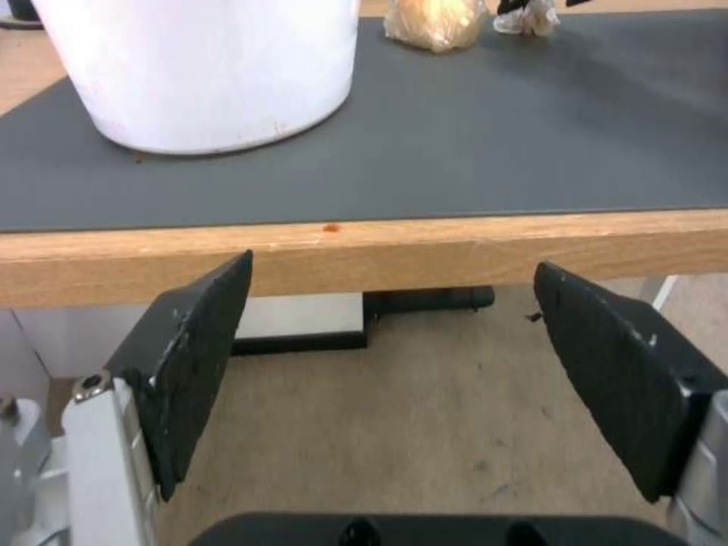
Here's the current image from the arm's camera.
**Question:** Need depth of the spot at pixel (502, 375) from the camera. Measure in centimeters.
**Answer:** roughly 108.3 cm

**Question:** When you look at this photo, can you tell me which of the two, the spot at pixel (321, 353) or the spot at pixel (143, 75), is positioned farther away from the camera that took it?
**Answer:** the spot at pixel (321, 353)

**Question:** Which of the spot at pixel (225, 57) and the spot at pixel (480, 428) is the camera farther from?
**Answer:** the spot at pixel (480, 428)

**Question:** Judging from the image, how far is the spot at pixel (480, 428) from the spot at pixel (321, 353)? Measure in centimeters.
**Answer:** roughly 49.1 cm

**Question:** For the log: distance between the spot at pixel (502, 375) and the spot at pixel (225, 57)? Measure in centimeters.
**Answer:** roughly 106.3 cm

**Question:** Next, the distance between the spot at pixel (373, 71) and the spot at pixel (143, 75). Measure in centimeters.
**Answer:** roughly 18.9 cm

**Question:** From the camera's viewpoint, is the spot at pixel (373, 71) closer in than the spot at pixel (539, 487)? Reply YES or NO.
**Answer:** YES

